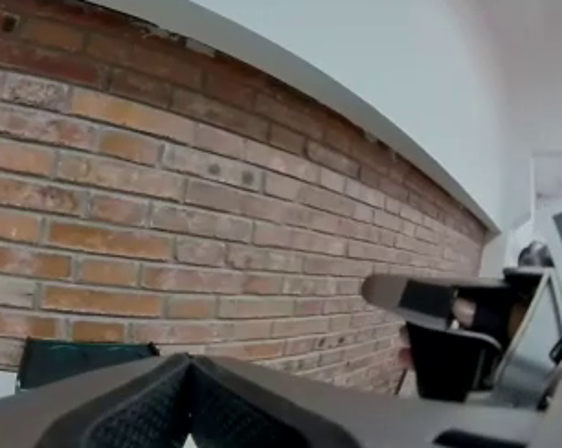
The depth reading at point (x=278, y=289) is 28 inches.
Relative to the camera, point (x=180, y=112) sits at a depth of 20 inches.
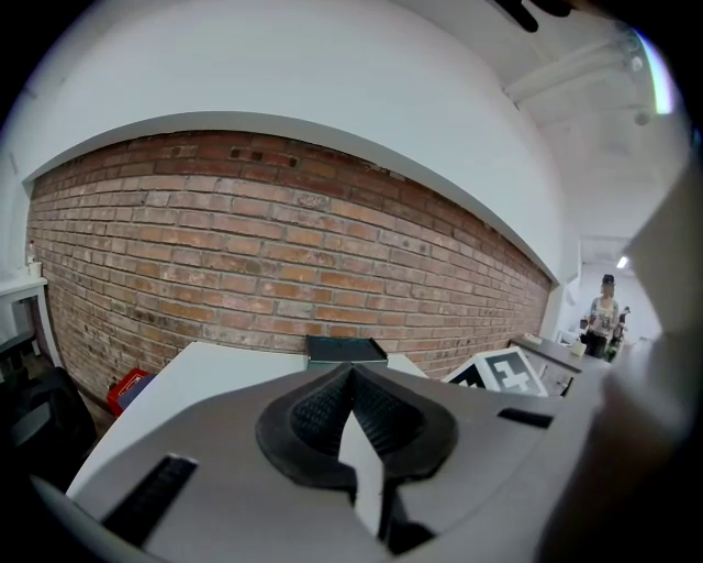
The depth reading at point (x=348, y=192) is 20 inches.
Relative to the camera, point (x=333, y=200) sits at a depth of 20 inches.
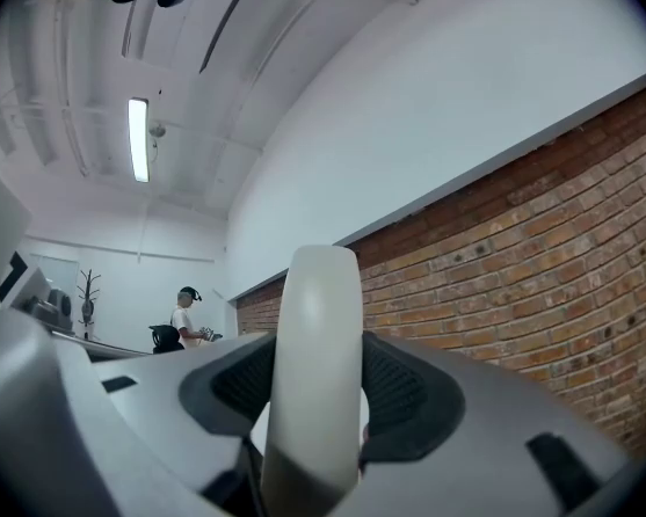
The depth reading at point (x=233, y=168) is 88 inches.
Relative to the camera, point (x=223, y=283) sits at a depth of 114 inches.
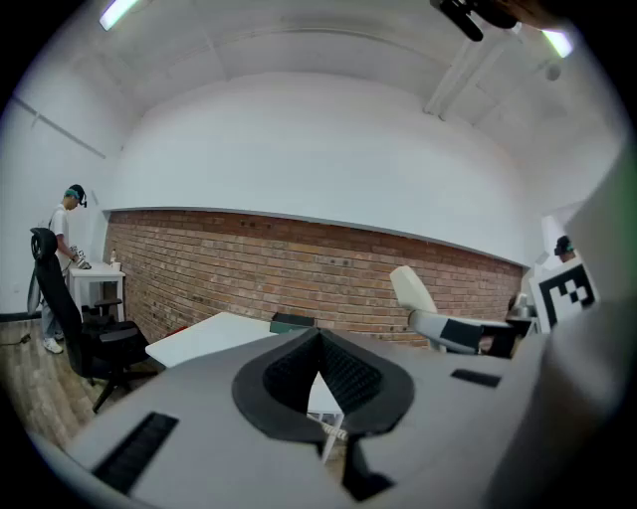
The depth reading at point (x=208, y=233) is 38 inches.
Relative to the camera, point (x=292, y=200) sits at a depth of 33 inches.
